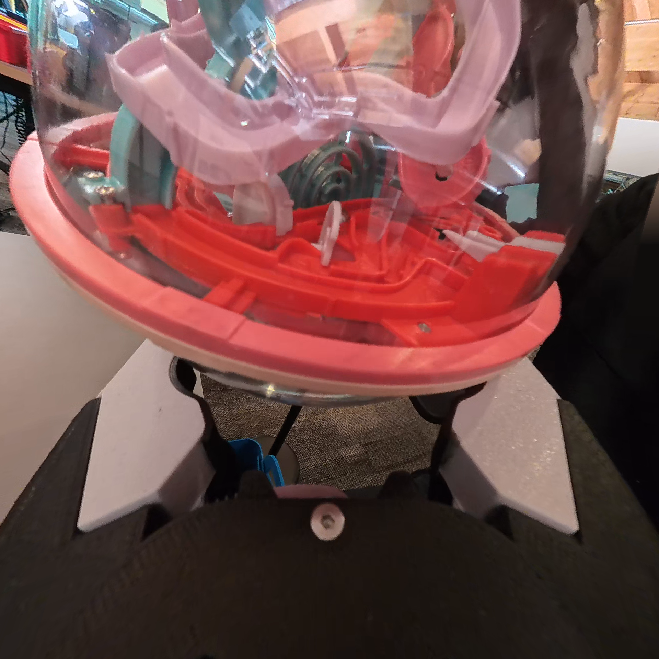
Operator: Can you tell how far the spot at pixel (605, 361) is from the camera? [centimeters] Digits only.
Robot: 21.5
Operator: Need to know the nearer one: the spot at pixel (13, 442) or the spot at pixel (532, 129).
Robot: spot at pixel (532, 129)
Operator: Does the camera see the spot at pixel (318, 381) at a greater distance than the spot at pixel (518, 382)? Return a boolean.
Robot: false
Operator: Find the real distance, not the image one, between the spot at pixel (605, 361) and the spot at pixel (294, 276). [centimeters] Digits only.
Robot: 27.5
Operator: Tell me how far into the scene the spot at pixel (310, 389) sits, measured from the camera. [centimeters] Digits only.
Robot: 6.7
